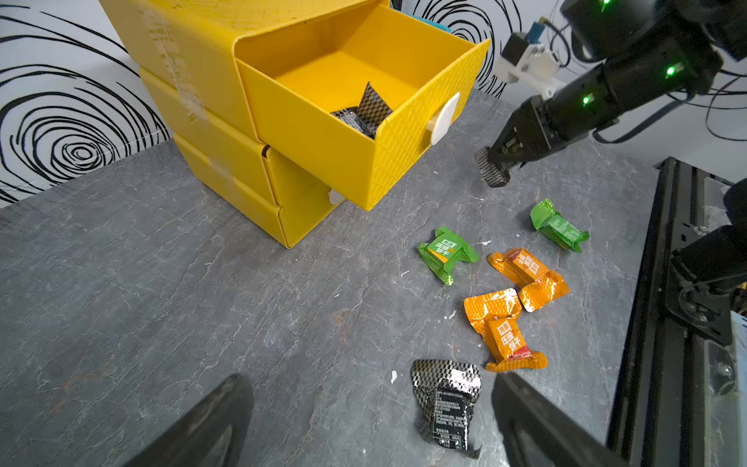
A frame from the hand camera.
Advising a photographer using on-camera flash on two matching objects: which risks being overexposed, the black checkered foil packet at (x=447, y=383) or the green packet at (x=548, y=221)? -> the black checkered foil packet
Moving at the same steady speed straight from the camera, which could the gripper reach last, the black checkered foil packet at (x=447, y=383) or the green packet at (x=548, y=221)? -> the green packet
